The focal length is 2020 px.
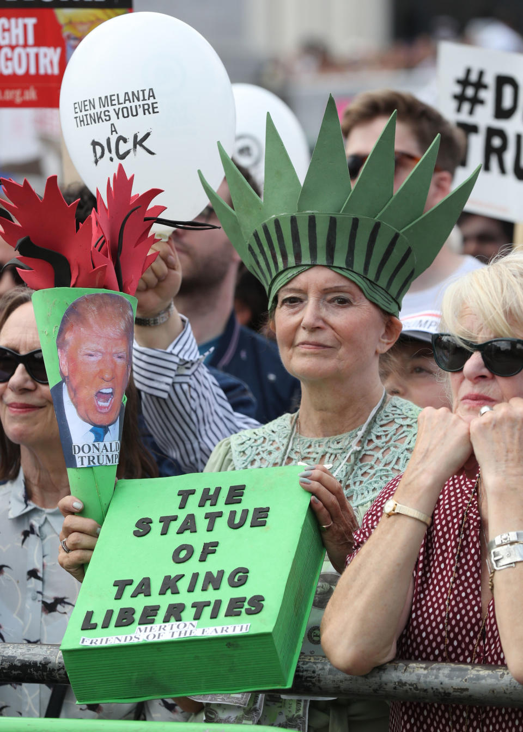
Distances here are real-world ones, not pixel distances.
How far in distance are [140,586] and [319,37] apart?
43.0 meters

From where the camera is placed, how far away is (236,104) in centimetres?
904

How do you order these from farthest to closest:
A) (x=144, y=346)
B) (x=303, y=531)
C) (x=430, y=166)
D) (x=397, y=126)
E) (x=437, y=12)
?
1. (x=437, y=12)
2. (x=397, y=126)
3. (x=144, y=346)
4. (x=430, y=166)
5. (x=303, y=531)

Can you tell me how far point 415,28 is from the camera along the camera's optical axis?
49906 millimetres

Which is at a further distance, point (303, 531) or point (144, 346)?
point (144, 346)

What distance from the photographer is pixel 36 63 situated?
25.5ft

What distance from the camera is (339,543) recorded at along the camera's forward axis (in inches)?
169

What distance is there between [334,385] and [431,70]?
871 inches

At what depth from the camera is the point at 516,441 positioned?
387 cm

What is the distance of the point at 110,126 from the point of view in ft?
19.2

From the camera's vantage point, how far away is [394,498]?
3975 mm

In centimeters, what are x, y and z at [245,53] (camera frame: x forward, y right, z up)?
(3509, -28, 543)

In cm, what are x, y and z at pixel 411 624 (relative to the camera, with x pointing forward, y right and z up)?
(414, 31, -53)

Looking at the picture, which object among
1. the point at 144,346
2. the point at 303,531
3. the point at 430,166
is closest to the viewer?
the point at 303,531

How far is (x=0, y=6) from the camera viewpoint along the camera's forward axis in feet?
25.3

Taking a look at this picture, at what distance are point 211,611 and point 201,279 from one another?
4.51 meters

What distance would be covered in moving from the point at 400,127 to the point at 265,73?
21982 millimetres

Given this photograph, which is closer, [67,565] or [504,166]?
[67,565]

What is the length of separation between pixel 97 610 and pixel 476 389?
922 mm

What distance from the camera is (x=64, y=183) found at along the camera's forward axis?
302 inches

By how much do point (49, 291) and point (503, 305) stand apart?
0.93 m

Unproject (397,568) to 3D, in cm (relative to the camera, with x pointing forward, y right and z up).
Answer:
(383, 26, -38)

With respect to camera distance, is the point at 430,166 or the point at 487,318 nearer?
the point at 487,318
